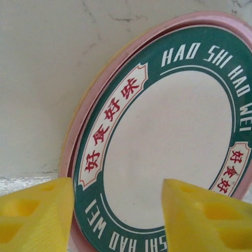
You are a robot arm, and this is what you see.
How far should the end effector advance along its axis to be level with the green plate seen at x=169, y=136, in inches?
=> 3.1
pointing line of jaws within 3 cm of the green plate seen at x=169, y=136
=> No.
